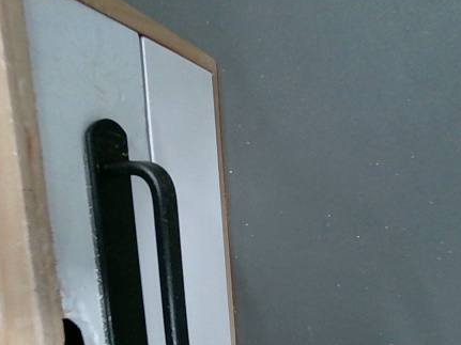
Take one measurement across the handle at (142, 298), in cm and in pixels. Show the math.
Actual size ≈ 3.7 cm
Opposite edges: (106, 302), (183, 294)
Size in pixels = √((183 - 106)² + (302 - 294)²) = 77 px
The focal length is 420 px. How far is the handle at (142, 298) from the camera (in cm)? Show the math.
Depth = focal length × actual size / size in pixels = 420 × 3.7 / 77 = 20.2 cm
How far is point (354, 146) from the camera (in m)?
0.327
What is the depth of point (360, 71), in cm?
31.8
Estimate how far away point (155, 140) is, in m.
0.250
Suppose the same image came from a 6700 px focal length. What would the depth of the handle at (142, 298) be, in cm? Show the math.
Depth = focal length × actual size / size in pixels = 6700 × 3.7 / 77 = 321.9 cm
